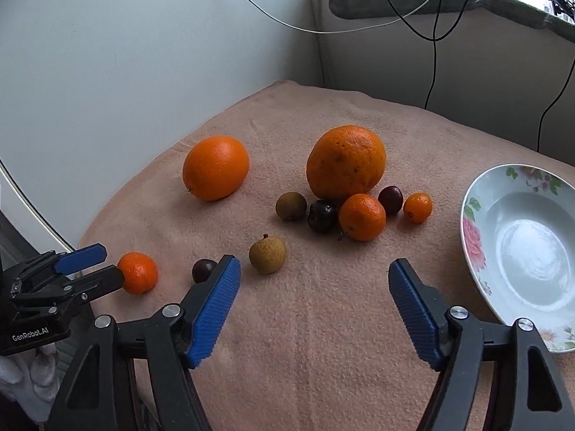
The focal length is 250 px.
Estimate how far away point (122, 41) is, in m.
0.21
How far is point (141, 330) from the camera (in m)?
0.06
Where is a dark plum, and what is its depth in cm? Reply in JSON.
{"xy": [203, 269], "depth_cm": 17.8}
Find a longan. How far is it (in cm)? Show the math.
Position in the image: (267, 254)
Opposite edges: (256, 241), (281, 267)
Size in pixels = √((281 - 256)² + (267 - 241)²) = 36 px
Actual size ≈ 2.6 cm
Distance from the camera = focal length × actual size / size in pixels = 250 × 2.6 / 36 = 18.1 cm
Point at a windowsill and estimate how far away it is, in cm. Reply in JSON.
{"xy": [455, 1], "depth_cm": 27.3}
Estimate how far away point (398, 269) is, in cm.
10.0
